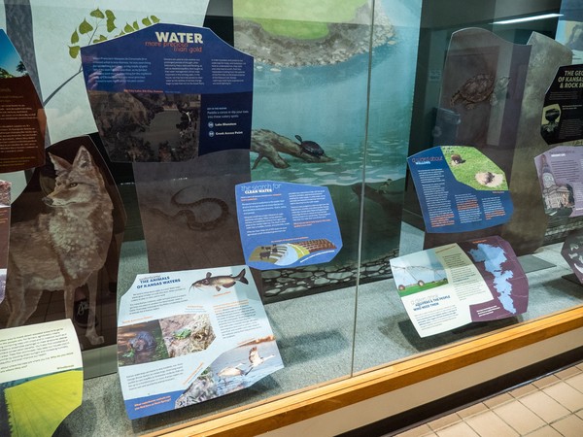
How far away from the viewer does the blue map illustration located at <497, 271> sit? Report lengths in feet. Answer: 8.6
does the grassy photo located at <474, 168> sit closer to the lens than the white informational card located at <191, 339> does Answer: no
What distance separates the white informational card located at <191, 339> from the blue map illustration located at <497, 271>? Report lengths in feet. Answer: 4.4
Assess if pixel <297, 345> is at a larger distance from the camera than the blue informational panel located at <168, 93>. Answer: yes
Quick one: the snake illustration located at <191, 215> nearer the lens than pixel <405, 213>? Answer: yes
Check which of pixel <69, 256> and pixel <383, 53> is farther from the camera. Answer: pixel <383, 53>
